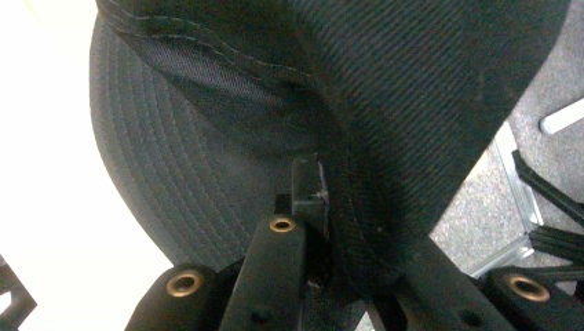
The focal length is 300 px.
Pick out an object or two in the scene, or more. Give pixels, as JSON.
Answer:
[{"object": "hat", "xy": [384, 76]}]

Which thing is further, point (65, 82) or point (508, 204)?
point (508, 204)

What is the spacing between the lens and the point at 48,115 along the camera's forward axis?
0.33 metres

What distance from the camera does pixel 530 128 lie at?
4.128ft

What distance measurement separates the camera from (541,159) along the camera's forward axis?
1281mm

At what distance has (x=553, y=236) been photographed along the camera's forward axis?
1.27 meters

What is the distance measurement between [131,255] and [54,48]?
0.25 meters

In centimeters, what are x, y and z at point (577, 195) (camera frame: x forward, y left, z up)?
(134.0, -128.8, -13.5)

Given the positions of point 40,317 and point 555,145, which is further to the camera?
point 555,145

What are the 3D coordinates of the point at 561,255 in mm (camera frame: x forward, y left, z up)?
(1263, -1145, -385)

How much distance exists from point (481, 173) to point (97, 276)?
1.36m

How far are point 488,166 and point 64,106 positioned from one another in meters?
1.42

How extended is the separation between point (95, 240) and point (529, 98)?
1.57 meters

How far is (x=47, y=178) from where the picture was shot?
0.34 m

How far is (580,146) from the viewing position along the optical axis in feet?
4.34

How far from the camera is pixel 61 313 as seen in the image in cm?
34.7

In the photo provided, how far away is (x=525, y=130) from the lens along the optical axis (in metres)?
1.25
